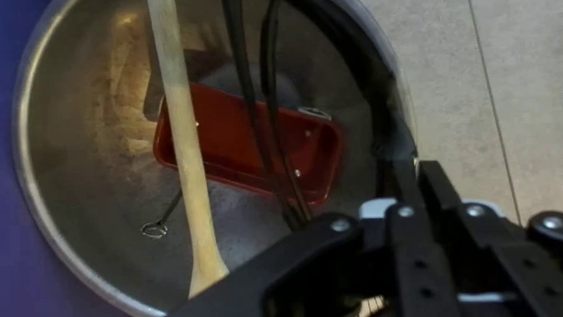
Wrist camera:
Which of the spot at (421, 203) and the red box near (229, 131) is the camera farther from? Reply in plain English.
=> The red box near (229, 131) is farther.
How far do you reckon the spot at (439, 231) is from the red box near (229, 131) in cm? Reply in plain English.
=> Just about 15.8 centimeters.
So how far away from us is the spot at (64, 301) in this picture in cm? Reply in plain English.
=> It's 26.3 centimeters away.
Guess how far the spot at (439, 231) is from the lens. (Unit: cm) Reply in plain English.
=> Roughly 12.3 centimeters.
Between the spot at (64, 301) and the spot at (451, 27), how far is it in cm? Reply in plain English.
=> Roughly 26.3 centimeters in a straight line.
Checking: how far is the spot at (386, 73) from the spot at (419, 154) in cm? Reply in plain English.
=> Roughly 10.2 centimeters in a straight line.
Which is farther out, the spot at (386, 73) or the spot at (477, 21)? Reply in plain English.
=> The spot at (477, 21) lies farther out.
